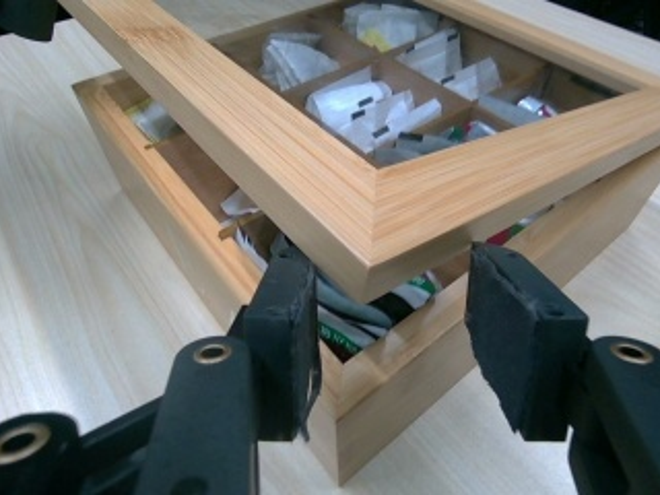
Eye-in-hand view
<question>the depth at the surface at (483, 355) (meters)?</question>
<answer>0.087 meters</answer>
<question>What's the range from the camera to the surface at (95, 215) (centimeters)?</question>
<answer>28.5 centimeters</answer>
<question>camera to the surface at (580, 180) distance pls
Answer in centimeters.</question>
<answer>14.9 centimeters</answer>
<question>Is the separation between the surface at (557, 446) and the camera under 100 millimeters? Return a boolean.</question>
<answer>False</answer>
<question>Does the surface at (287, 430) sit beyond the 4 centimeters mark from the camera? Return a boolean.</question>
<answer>True</answer>
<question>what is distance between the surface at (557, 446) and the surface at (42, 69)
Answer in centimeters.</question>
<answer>48.3 centimeters</answer>
